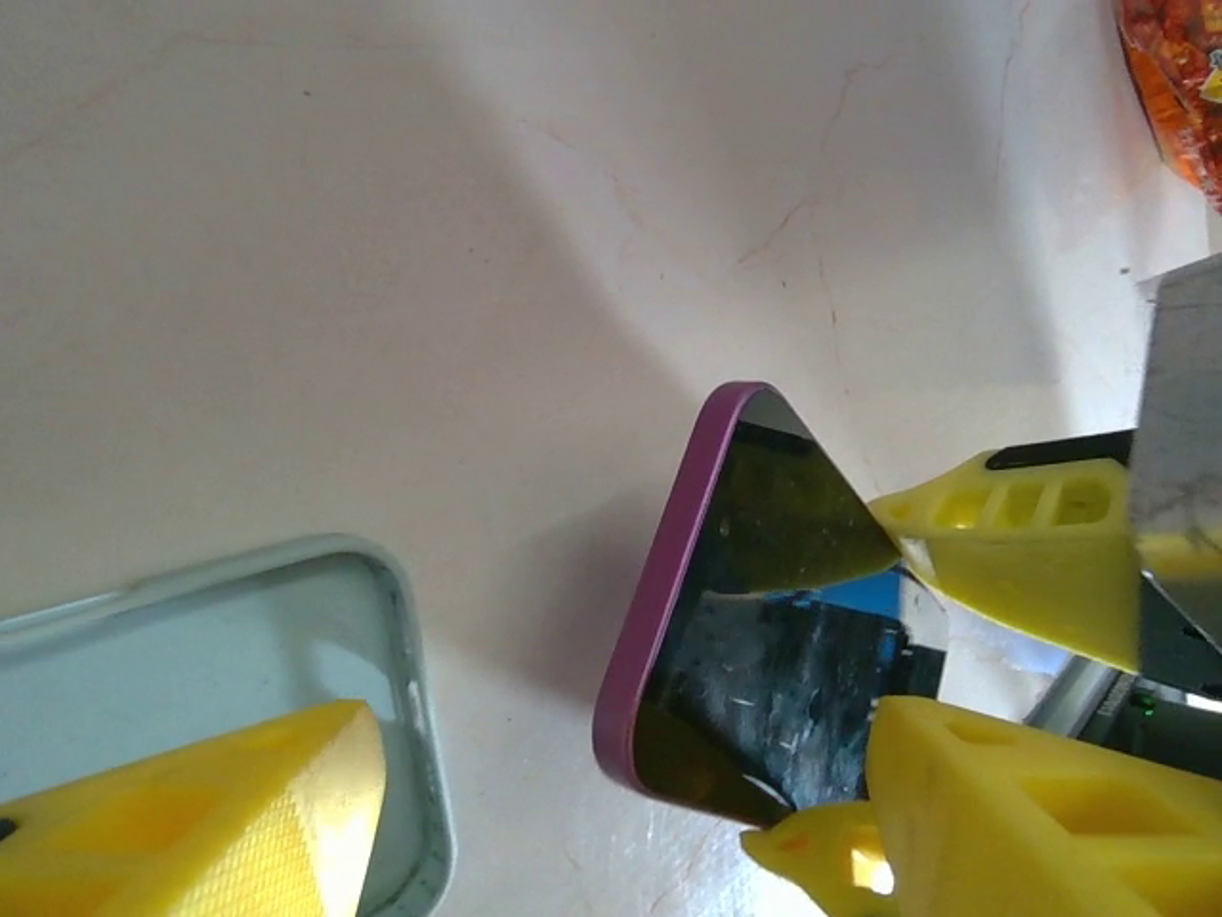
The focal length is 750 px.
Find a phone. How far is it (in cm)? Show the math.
Position in the image: (749, 673)
Edges: (723, 815), (843, 478)
Size in the image = √((843 - 723)² + (815 - 478)²) = 358 px
True size ≈ 6.8 cm
Depth = focal length × true size / size in the image = 750 × 6.8 / 358 = 14.2 cm
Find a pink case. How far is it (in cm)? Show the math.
Position in the image: (684, 511)
Edges: (612, 776), (743, 383)
Size in the image = √((743 - 612)² + (776 - 383)²) = 414 px
True size ≈ 6.7 cm
Depth = focal length × true size / size in the image = 750 × 6.7 / 414 = 12.1 cm
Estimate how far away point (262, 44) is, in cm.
12.4
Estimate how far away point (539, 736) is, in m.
0.161
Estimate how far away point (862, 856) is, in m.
0.129
